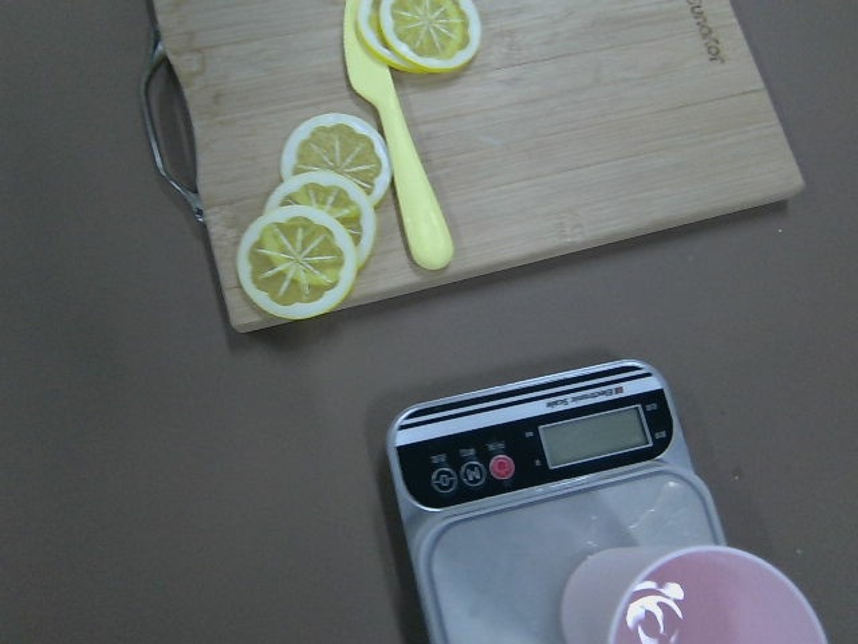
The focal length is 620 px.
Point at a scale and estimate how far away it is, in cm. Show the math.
Position in the image: (526, 476)
Endpoints: (408, 542), (697, 478)
Apparent size = √((697 − 408)² + (542 − 478)²) = 296 px
Actual size ≈ 14.0 cm
Distance = focal length × actual size / apparent size = 620 × 14.0 / 296 = 29.3 cm
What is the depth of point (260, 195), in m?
0.325
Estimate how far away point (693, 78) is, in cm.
36.2
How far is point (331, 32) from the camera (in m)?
0.346
